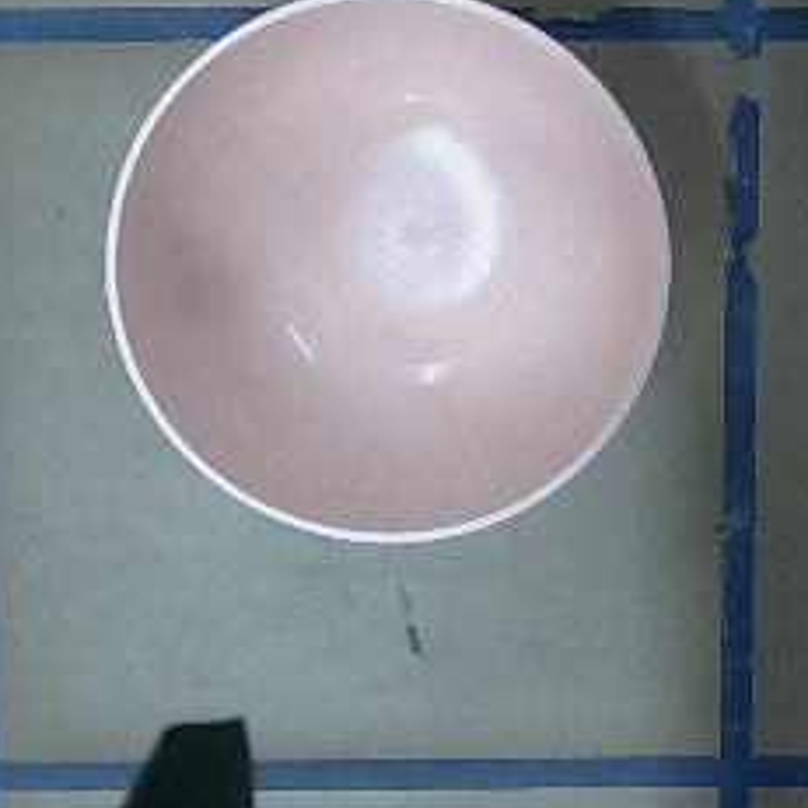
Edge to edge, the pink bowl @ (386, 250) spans 14.9 centimeters.
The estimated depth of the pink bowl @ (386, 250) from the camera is 48.8 centimeters.
